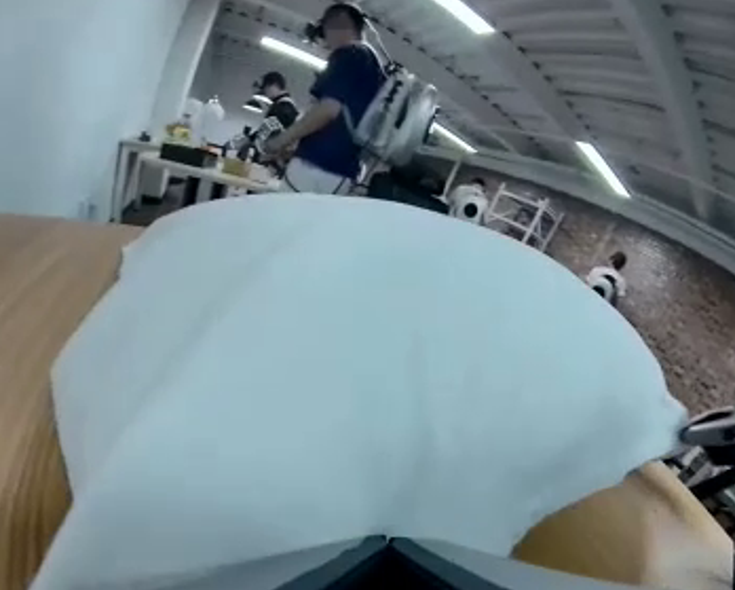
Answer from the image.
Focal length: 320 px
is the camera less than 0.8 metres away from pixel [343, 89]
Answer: no
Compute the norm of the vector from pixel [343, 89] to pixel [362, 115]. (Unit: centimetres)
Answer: They're about 14.0 centimetres apart.
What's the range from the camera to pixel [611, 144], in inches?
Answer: Pixel [611, 144] sits about 145.3 inches away.
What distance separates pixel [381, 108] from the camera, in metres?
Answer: Maybe 1.431 metres.
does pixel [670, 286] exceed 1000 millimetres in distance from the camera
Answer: yes
